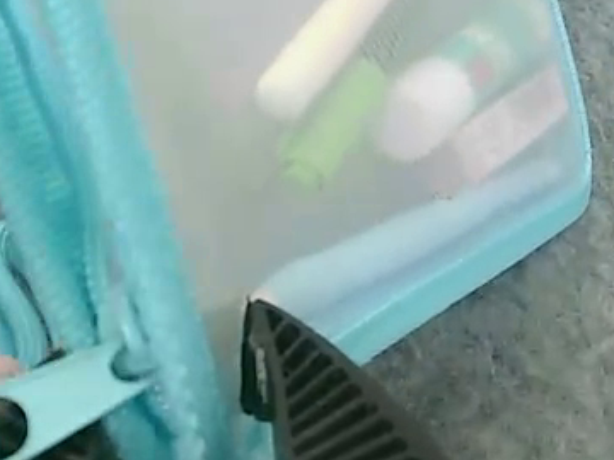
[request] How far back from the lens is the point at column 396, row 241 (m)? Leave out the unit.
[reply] 0.205
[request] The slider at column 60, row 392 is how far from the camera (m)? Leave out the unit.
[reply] 0.091
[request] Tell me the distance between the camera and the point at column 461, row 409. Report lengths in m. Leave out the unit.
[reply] 0.228
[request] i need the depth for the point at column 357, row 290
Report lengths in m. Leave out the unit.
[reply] 0.194
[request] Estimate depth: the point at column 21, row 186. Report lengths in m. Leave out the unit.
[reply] 0.092
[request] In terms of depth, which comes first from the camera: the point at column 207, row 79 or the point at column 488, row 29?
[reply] point at column 207, row 79
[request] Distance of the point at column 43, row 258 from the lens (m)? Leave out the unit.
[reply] 0.094
